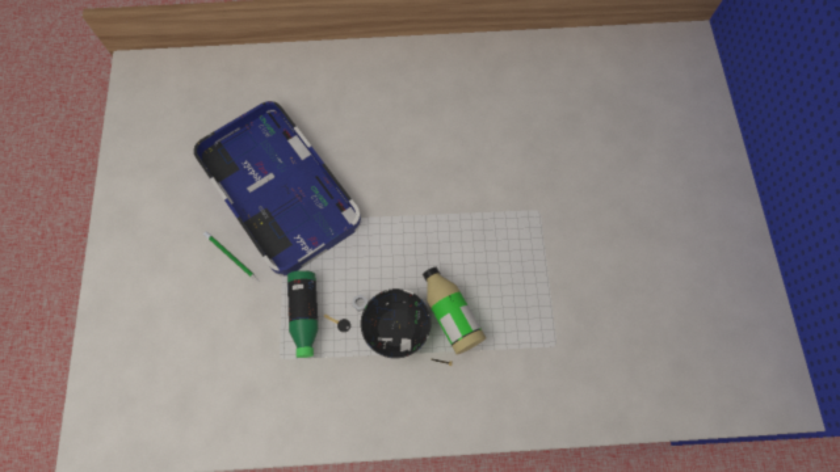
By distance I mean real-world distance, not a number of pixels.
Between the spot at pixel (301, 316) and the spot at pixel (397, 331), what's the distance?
~168 mm.
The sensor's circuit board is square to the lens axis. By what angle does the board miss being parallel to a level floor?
~20°.
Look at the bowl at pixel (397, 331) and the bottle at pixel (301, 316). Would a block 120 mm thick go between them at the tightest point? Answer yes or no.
No.
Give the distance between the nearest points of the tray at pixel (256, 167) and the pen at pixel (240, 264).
~30 mm.
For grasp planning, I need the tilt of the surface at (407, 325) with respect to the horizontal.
~1°.
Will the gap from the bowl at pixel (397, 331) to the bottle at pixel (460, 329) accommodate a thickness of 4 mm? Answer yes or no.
Yes.
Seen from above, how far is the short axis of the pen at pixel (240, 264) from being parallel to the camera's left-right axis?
~49°.
